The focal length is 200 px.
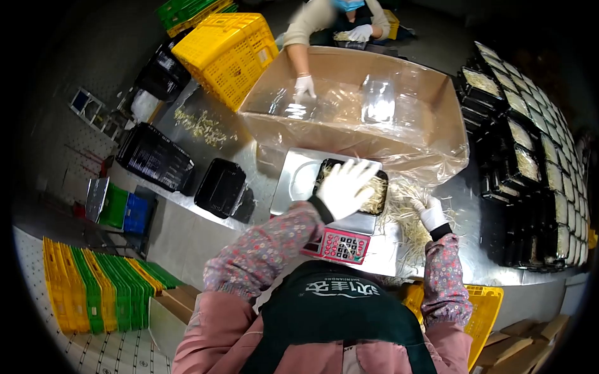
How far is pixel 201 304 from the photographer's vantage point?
227 millimetres

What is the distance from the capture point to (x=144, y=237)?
1.511 meters

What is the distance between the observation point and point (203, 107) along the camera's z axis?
0.971 meters

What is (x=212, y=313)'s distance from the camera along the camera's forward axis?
0.669 feet

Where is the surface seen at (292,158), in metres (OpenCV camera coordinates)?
(-0.023, -0.090, 0.603)

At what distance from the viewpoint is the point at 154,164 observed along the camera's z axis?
0.559 metres

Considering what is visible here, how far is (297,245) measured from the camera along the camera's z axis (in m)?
0.353

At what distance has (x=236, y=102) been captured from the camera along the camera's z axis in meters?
0.785

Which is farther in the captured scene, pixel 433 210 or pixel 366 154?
pixel 366 154

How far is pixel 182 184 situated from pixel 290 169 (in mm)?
519

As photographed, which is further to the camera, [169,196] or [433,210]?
[169,196]

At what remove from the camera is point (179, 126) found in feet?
3.013

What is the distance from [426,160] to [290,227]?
424 millimetres

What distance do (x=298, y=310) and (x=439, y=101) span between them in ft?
2.995

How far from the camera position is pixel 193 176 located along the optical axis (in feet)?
2.519

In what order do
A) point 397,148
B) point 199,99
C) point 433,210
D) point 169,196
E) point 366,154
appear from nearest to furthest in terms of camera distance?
point 433,210 → point 397,148 → point 366,154 → point 169,196 → point 199,99

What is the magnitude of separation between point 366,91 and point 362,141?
33.3 cm

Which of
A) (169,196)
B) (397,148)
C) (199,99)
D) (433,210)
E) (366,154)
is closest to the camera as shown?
(433,210)

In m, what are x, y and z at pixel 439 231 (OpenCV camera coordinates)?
(0.325, 0.104, 0.358)

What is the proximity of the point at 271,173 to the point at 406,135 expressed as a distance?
1.766 feet

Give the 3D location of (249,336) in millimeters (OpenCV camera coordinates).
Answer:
(-65, 189, 186)

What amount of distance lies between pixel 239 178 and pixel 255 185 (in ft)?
0.250
